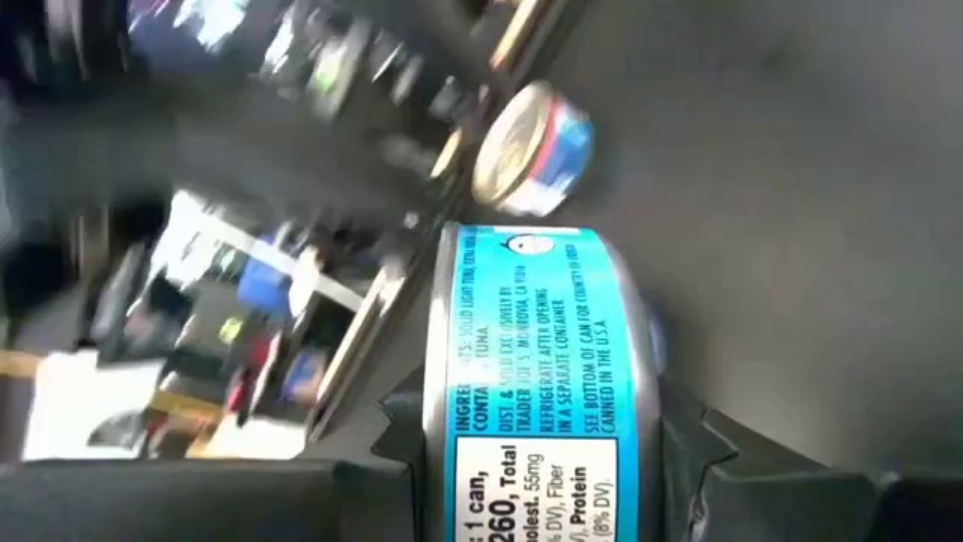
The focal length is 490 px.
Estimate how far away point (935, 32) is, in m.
0.166
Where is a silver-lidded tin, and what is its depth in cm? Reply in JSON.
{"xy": [539, 420], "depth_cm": 6.9}
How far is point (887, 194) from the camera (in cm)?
16.2
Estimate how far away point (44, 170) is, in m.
0.095
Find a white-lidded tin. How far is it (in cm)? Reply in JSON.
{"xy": [536, 145], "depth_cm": 31.3}
